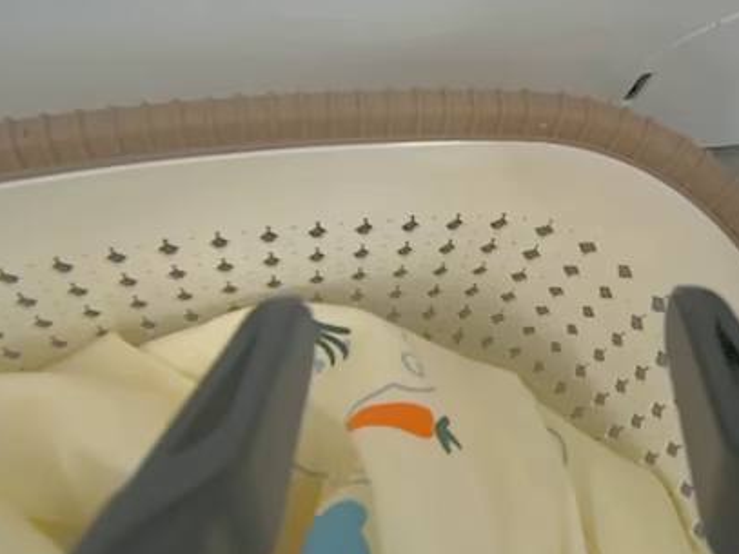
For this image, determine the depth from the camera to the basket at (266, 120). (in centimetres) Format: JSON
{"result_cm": 20.5}
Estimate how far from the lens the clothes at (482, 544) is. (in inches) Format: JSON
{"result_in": 8.8}
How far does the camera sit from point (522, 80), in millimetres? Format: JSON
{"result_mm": 239}
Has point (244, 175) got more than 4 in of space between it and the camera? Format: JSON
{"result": true}
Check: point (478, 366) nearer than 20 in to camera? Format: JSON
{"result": true}
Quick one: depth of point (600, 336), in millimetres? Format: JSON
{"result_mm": 242}
